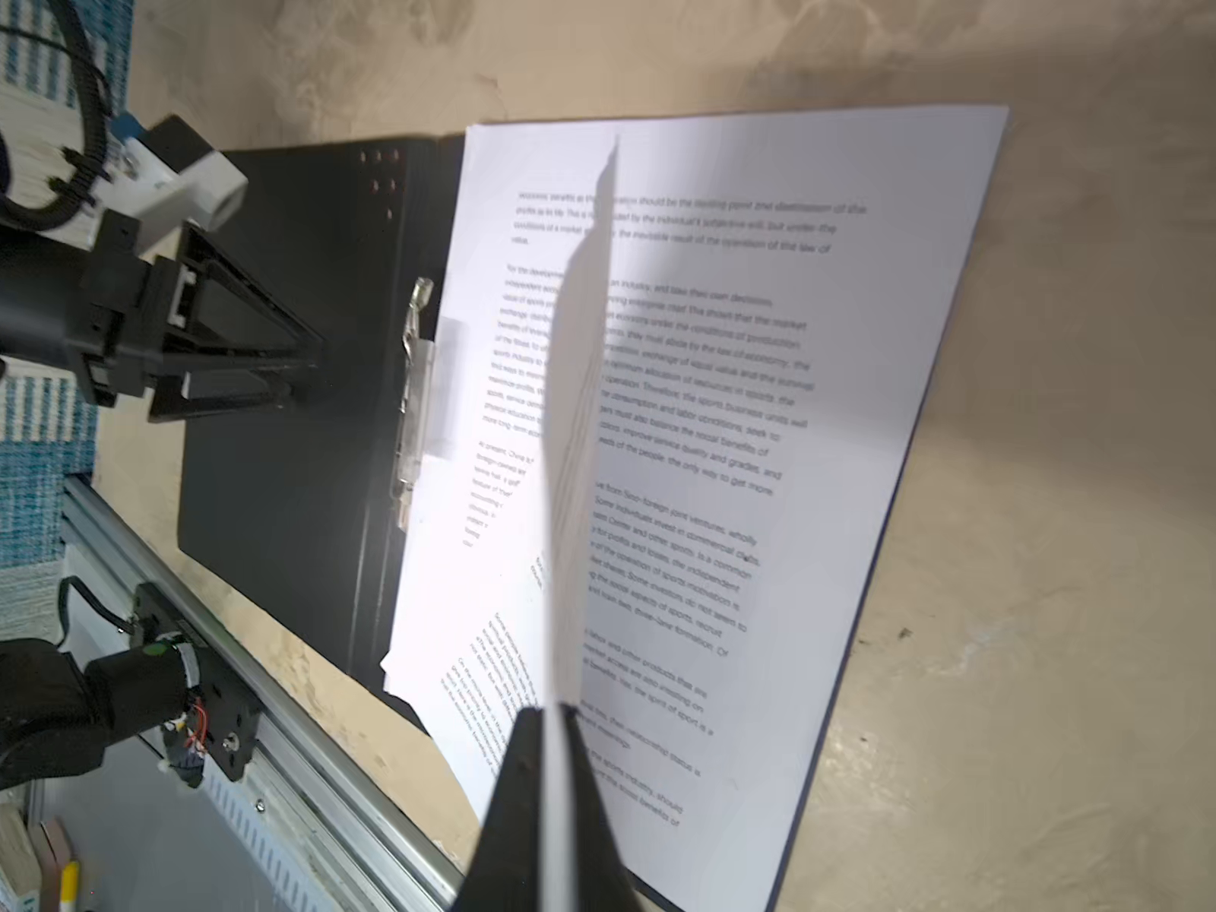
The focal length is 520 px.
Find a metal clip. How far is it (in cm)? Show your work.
Pixel: (417, 346)
Edges: (406, 530), (422, 277)
Apparent size = sqrt((422 - 406)^2 + (530 - 277)^2) = 254 px
Actual size ≈ 13.4 cm
Depth = focal length * actual size / apparent size = 520 * 13.4 / 254 = 27.4 cm
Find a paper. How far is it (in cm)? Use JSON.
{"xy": [792, 226], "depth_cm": 19.2}
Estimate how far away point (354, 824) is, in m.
0.341
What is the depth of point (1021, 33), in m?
0.158
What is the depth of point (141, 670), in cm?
39.9
